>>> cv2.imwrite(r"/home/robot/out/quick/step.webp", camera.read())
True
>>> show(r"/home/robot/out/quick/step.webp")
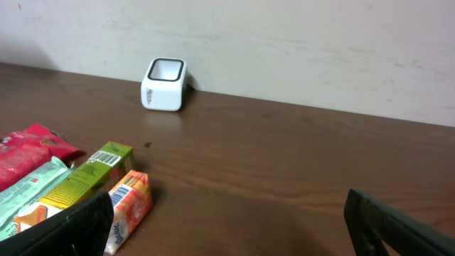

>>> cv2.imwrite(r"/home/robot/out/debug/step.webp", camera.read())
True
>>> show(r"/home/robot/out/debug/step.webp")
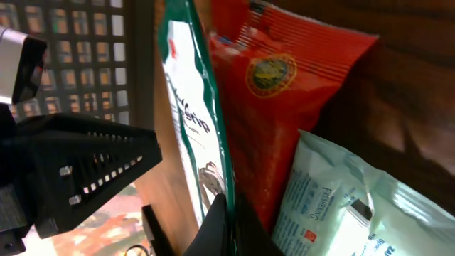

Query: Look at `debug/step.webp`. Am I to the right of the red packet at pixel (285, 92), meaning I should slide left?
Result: no
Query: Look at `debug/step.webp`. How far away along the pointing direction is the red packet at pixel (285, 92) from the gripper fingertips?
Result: 0.036 meters
